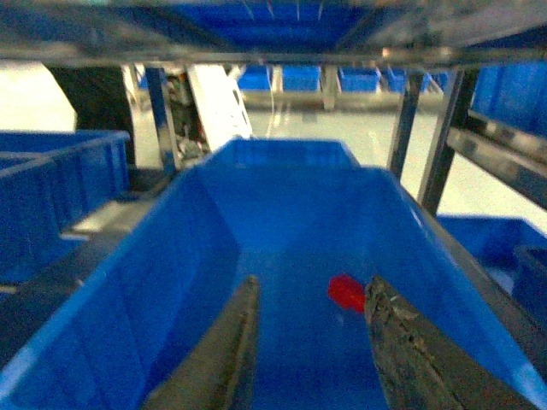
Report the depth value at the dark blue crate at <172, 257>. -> 45 centimetres
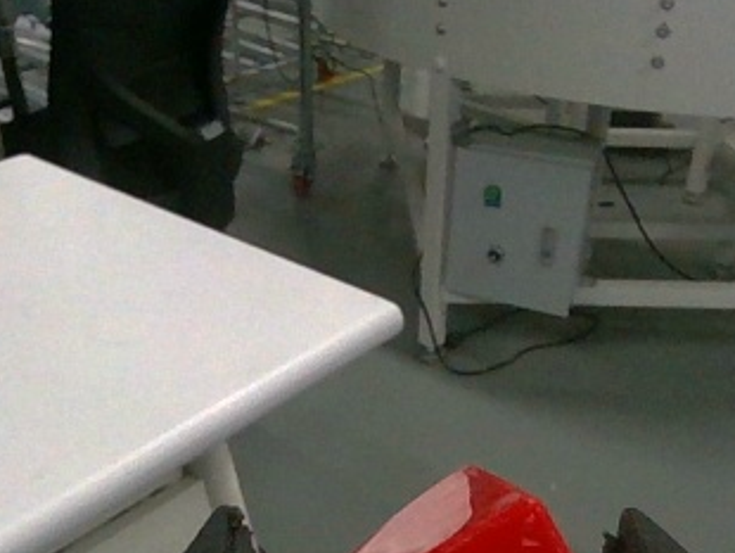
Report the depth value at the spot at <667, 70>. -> 155 centimetres
